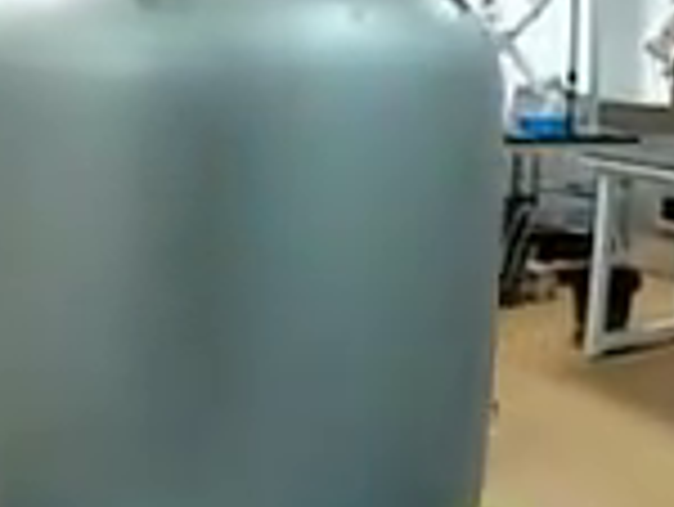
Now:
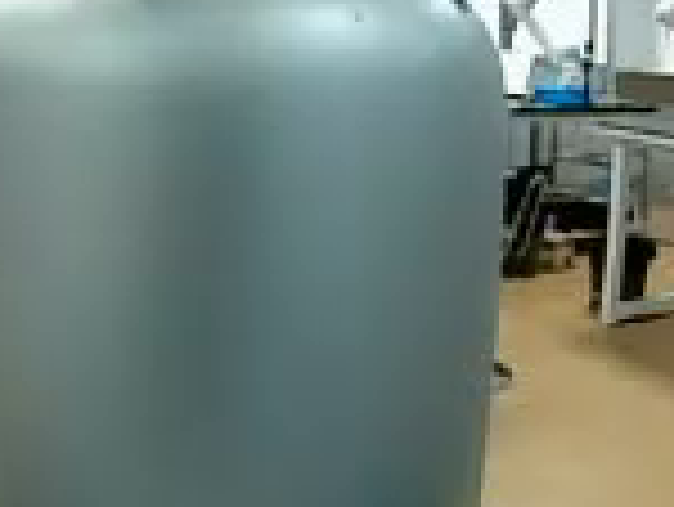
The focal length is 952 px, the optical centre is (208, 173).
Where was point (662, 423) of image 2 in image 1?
[649, 456]
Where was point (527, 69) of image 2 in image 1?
[512, 98]
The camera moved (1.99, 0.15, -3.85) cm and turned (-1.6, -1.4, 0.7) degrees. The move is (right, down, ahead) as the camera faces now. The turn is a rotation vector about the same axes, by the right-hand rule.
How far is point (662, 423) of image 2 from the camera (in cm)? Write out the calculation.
Same point in image 1: (649, 456)
Lens distortion: too large to triangulate
Depth by eye ≈ 238.7 cm
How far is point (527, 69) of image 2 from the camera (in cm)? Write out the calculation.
Same point in image 1: (512, 98)
Lens distortion: too large to triangulate
Depth by eye ≈ 452.1 cm
